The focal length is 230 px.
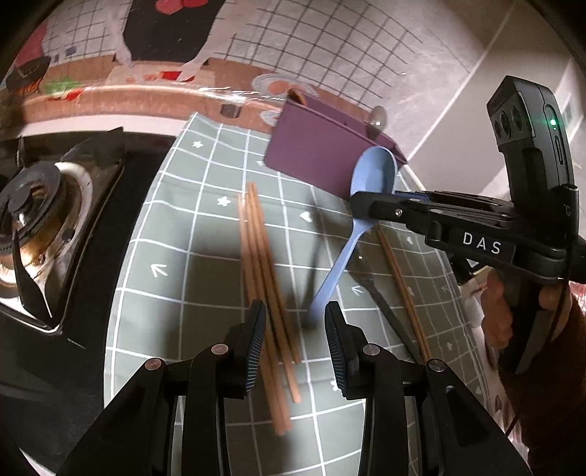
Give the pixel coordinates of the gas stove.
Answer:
[44, 205]

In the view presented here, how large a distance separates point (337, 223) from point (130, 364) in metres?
0.270

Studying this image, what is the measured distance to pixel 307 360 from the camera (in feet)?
0.554

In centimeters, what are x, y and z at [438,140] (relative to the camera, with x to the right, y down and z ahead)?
(30.3, -22.8, 36.5)

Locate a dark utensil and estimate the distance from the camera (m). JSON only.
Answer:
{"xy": [388, 315], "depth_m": 0.233}

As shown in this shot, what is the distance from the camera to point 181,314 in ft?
0.491

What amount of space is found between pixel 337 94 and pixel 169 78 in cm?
28.5

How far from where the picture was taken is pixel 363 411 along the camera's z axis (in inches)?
6.06

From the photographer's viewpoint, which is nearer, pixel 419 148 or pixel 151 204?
pixel 151 204

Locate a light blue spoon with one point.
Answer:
[374,172]

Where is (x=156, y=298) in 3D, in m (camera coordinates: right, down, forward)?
(-0.104, 0.038, 0.145)

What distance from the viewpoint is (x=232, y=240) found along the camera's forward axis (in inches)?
8.30

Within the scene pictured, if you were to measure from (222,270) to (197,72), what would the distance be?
0.316 m

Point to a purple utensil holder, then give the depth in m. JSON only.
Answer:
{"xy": [315, 150], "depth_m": 0.278}

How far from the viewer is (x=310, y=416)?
13.9 centimetres

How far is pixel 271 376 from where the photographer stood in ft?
0.487

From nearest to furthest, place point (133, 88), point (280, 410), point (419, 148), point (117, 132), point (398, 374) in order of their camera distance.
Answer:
point (398, 374) < point (280, 410) < point (117, 132) < point (133, 88) < point (419, 148)

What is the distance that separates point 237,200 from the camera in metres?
0.240

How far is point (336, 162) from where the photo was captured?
0.287 metres

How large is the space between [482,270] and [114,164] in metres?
0.601

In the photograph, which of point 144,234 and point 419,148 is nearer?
point 144,234

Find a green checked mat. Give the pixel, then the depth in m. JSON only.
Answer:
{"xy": [183, 220], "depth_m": 0.196}
